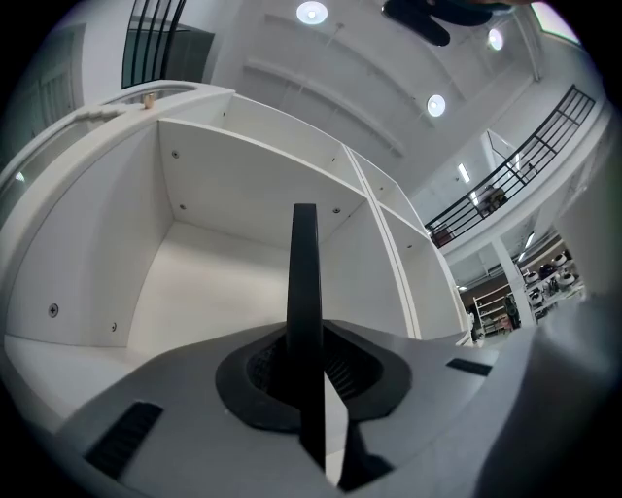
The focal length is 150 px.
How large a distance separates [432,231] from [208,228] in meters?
4.509

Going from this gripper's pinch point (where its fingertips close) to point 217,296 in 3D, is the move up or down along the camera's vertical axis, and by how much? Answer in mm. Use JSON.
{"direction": "down", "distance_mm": 47}

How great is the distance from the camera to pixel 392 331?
16.1 cm

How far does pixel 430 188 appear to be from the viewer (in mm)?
3556

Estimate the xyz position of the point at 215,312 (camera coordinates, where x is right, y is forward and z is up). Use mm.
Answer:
(-195, 251, -130)

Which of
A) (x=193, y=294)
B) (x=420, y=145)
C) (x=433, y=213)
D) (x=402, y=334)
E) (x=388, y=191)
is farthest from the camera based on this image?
(x=433, y=213)

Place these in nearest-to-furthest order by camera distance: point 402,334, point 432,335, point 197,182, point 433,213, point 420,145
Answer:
point 402,334, point 197,182, point 432,335, point 420,145, point 433,213

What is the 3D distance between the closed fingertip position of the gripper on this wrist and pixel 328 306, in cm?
19.9

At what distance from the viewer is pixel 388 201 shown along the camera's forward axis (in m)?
0.569

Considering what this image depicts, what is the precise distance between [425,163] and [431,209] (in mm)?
1375

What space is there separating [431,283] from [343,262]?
292 millimetres

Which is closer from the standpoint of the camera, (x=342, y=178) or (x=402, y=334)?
(x=402, y=334)

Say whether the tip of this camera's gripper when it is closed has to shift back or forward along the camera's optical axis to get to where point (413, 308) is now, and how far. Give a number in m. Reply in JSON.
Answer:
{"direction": "forward", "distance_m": 0.057}

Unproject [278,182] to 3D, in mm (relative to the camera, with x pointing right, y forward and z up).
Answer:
(-58, 237, 114)

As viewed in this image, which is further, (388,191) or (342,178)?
(388,191)

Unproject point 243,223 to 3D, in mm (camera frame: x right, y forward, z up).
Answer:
(-157, 316, 58)

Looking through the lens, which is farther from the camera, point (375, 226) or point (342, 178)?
point (342, 178)

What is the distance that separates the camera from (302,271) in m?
0.095

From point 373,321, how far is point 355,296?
0.056m

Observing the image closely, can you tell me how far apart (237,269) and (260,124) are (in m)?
0.451

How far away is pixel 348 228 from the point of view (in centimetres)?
30.4

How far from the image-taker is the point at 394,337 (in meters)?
0.067

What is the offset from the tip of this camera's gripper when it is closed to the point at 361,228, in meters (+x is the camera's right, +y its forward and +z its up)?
(0.085, 0.158, 0.092)

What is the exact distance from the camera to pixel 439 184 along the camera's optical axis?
3305 millimetres

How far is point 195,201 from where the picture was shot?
9.96 inches

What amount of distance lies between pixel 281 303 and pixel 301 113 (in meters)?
3.962

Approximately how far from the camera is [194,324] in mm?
219
